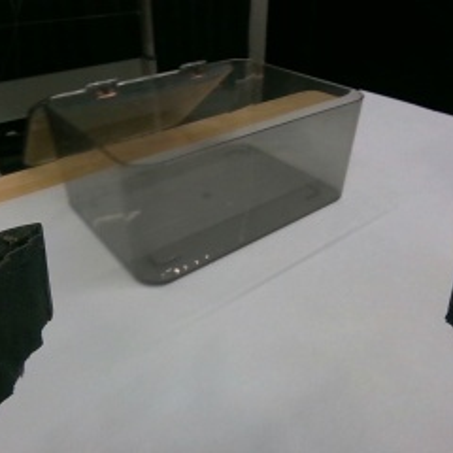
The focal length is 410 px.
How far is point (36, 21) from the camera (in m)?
1.614
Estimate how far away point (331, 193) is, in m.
0.382
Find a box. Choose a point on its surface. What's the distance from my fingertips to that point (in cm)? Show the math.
Where the fingertips would meet: at (246, 254), depth ~ 11.4 cm
Box: at (199, 153), depth ~ 25.8 cm
Ahead = object depth - fingertip depth = 25.8 - 11.4 = 14.4 cm
Right of the fingertips ~ -1.7 cm
Down from the fingertips ~ -5.4 cm
Distance = sqrt(ahead**2 + right**2 + down**2) = sqrt(14.4**2 + (-1.7)**2 + (-5.4)**2) = 15.5 cm
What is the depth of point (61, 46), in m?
1.704
